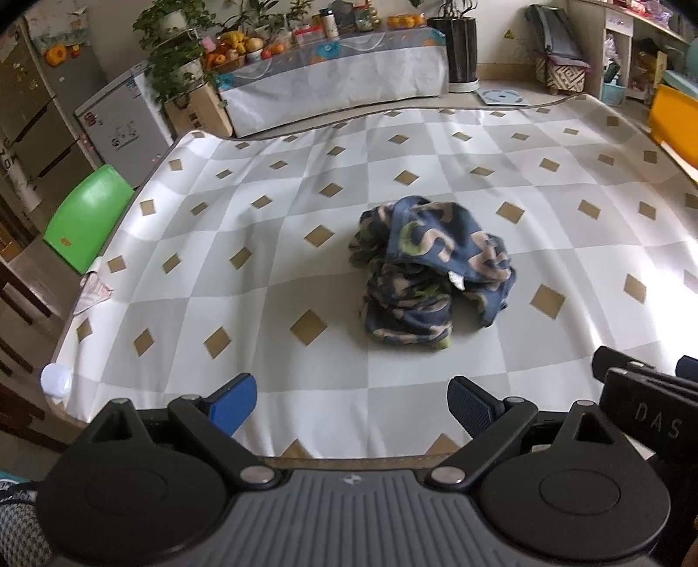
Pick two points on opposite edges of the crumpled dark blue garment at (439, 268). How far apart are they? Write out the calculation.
Physical size ≈ 20.1 cm
Endpoints: (365, 285), (508, 254)
Size in the image = √((508 - 365)² + (285 - 254)²) = 146 px
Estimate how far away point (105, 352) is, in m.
0.510
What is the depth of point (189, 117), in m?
1.414
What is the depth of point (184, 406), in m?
0.086
